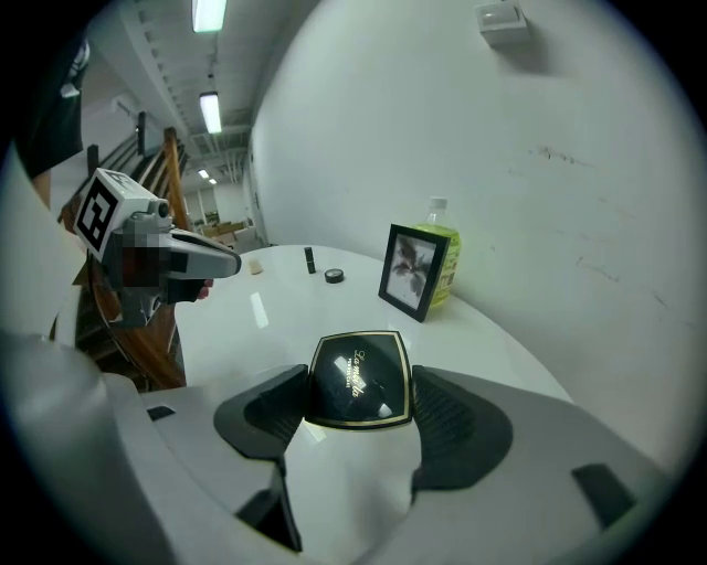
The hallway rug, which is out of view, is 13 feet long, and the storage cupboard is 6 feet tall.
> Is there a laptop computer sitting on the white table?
No, there isn't
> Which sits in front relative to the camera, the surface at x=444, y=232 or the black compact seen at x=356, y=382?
The black compact seen at x=356, y=382.
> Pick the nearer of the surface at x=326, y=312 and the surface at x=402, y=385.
The surface at x=402, y=385.
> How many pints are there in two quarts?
Four pints
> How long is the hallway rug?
The hallway rug is 13 feet long.
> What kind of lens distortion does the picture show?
It has a strong wide-angle fisheye distortion with dark rounded corners.
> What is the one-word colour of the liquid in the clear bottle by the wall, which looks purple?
Yellow-green
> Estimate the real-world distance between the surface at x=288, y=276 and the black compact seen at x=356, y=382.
0.434 m.
